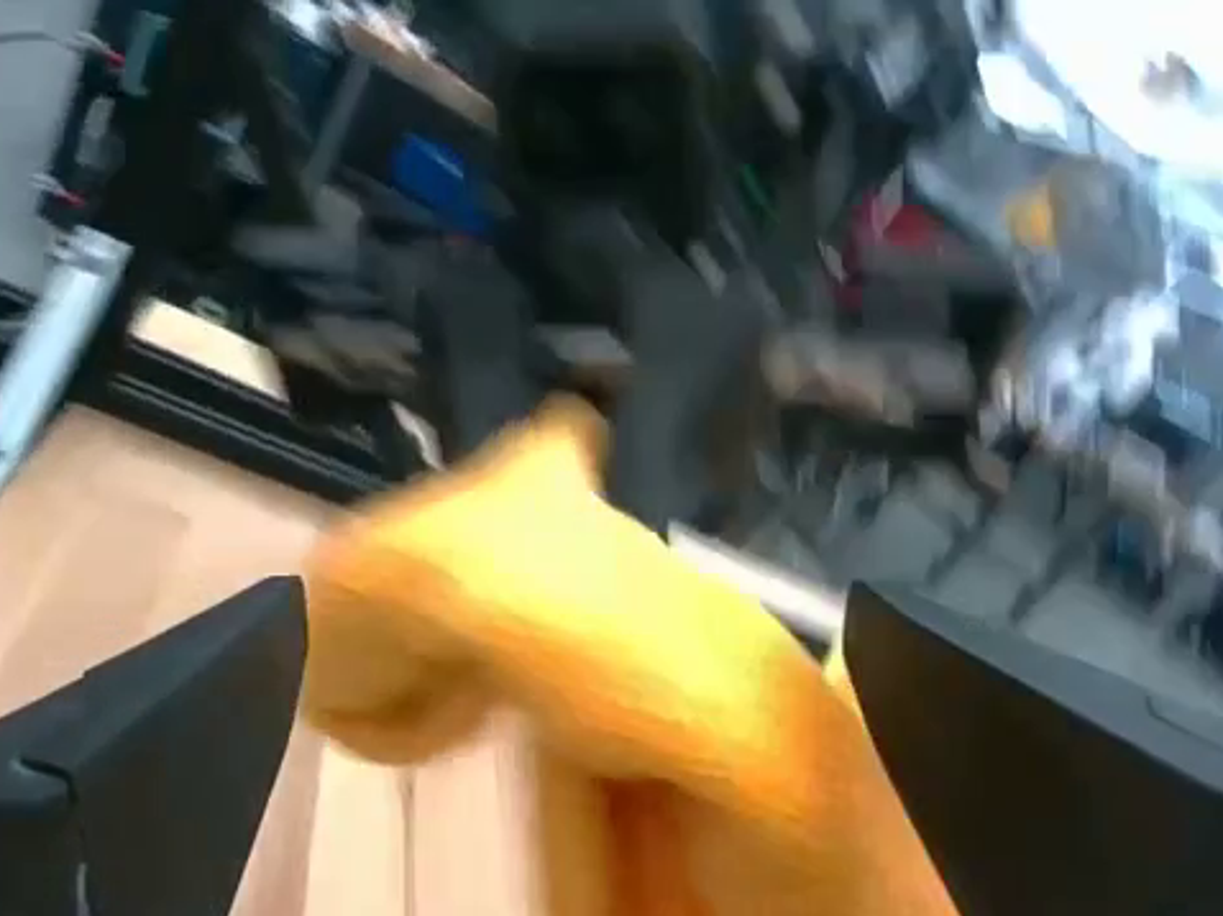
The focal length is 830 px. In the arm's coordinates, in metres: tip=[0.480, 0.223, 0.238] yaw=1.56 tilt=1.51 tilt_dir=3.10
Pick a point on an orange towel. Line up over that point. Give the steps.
Orange towel: at (546, 615)
Spot straight below the gripper: below the image
Offset right in the image ≈ -0.006 m
Offset up in the image ≈ -0.006 m (measured parallel to the ground, though from here the point appears above the landing spot)
Image right, in the arm's axes = (cos(yaw), sin(yaw)) = (cos(1.56), sin(1.56)) = (0.011, 1.000)
Image up, in the arm's axes = (-sin(yaw), cos(yaw)) = (-1.000, 0.011)
Move = offset right * image right + offset up * image up = -0.006 * (0.011, 1.000) + (-0.006) * (-1.000, 0.011) = (0.006, -0.006) m
Target = tip + move = (0.480, 0.223) + (0.006, -0.006) = (0.486, 0.217) m
Length of the move = sqrt(0.006^2 + (-0.006)^2) = 0.008 m
Lined up already (within 0.02 m)? 0.008 < 0.02, so yes
